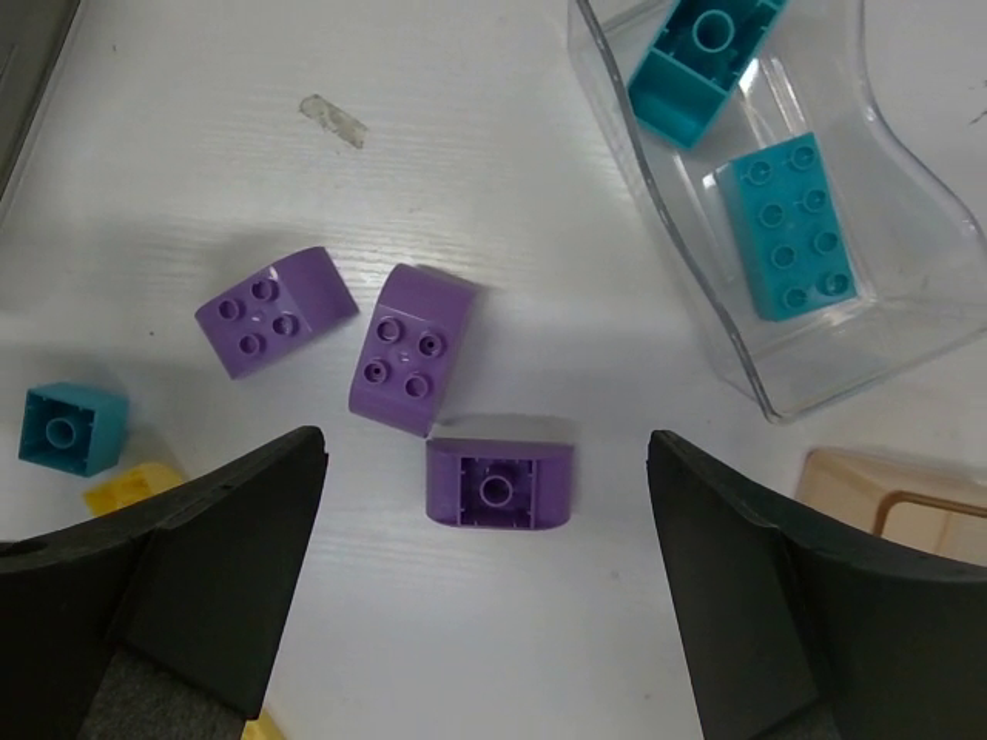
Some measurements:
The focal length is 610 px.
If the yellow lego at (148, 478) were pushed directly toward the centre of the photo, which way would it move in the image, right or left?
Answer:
right
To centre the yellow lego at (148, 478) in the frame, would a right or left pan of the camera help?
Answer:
left
